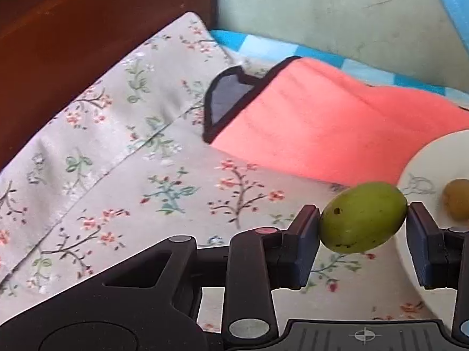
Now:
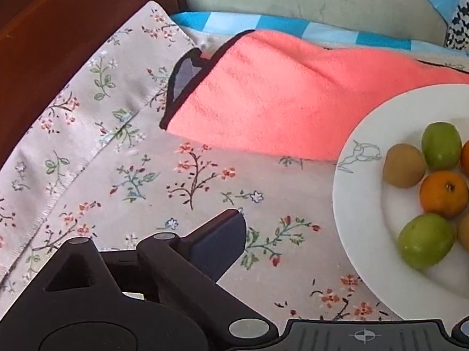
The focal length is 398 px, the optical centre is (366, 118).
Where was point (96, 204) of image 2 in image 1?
[124, 212]
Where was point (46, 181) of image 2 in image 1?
[64, 179]
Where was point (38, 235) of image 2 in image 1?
[49, 237]
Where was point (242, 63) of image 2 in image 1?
[295, 87]
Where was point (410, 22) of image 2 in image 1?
[446, 69]
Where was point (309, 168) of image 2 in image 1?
hidden
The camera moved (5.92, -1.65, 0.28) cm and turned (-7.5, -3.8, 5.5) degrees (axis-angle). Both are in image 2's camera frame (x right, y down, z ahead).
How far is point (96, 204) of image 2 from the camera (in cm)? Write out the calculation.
In image 1: (124, 212)
Lens distortion: too large to triangulate
Depth ≈ 24.1 cm
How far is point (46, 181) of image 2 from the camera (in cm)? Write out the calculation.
In image 1: (64, 179)
Lens distortion: too large to triangulate
Depth ≈ 23.8 cm
